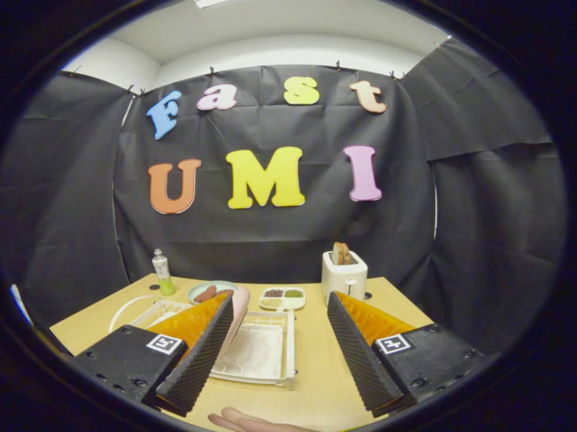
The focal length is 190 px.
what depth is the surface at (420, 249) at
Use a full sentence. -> The z-distance from the camera to the surface at (420, 249) is 82.7 cm.
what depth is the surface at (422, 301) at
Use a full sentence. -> The z-distance from the camera to the surface at (422, 301) is 80.8 cm.
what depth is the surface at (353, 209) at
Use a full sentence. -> The z-distance from the camera to the surface at (353, 209) is 84.5 cm.
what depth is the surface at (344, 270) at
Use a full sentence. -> The z-distance from the camera to the surface at (344, 270) is 51.8 cm.
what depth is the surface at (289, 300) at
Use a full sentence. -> The z-distance from the camera to the surface at (289, 300) is 58.6 cm.
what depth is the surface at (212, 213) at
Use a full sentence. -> The z-distance from the camera to the surface at (212, 213) is 84.9 cm.
